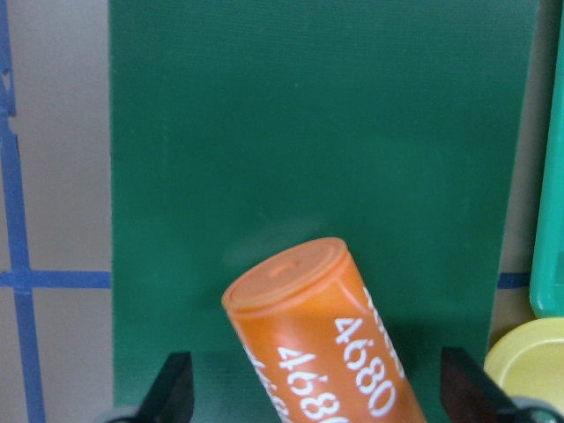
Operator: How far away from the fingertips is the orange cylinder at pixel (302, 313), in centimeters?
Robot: ~4.8 cm
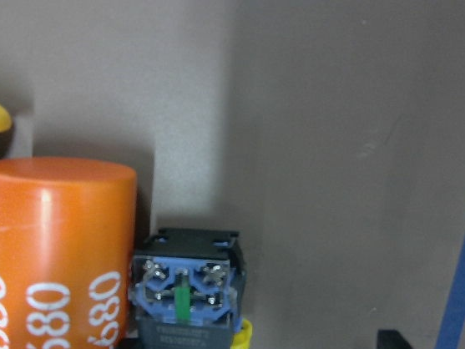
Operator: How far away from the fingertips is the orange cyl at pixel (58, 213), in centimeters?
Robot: ~9.5 cm
